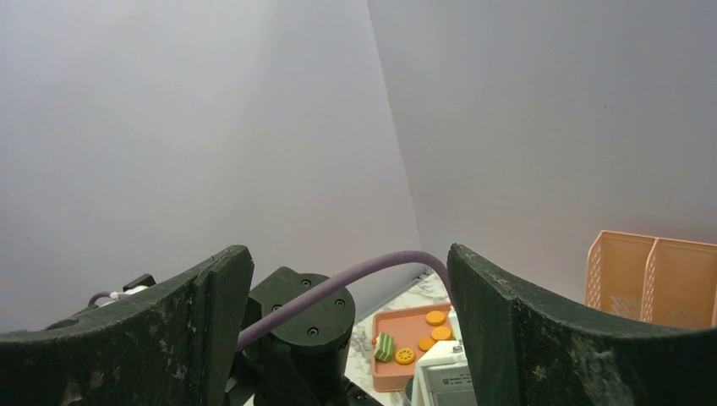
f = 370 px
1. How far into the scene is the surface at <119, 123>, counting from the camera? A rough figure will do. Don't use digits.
six hundred eighty-three millimetres
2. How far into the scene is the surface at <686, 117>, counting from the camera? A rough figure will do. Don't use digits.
five hundred fifty-two millimetres
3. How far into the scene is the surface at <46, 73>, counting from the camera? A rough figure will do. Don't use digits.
six hundred thirteen millimetres
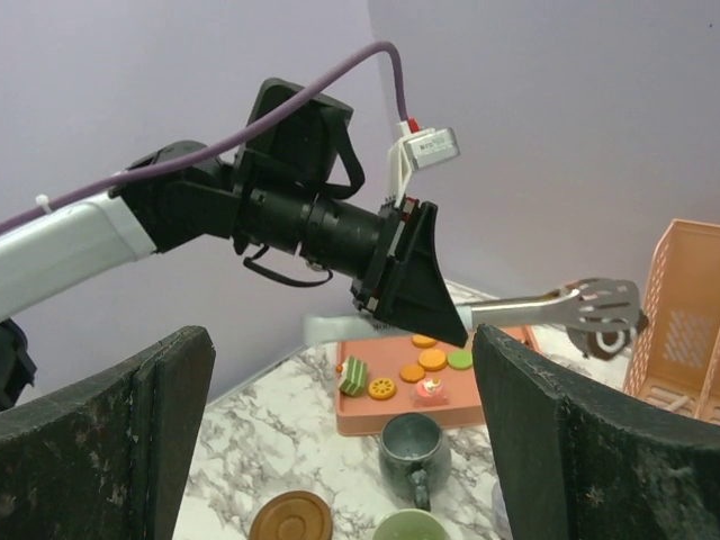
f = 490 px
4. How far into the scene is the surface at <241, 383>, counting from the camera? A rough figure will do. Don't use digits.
nine hundred forty-four millimetres
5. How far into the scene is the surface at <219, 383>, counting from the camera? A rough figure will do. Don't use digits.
nine hundred fifteen millimetres
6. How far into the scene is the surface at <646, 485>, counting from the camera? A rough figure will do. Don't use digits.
fifty-nine millimetres
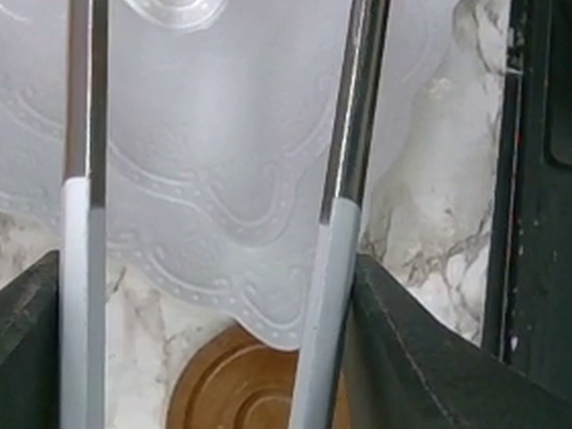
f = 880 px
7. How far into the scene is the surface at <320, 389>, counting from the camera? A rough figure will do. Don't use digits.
one hundred thirty millimetres
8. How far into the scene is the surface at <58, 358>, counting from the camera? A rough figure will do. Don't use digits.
one hundred twenty-five millimetres
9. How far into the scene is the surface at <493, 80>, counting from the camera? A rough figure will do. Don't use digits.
four hundred ninety millimetres
